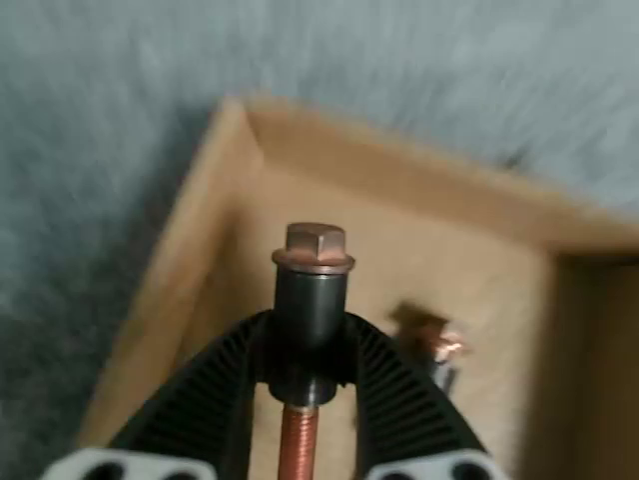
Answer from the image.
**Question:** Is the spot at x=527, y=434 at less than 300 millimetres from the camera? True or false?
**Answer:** True.

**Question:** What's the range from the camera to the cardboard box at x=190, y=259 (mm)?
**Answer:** 146

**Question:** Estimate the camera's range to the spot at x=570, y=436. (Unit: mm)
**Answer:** 167

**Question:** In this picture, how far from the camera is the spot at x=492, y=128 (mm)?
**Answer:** 206

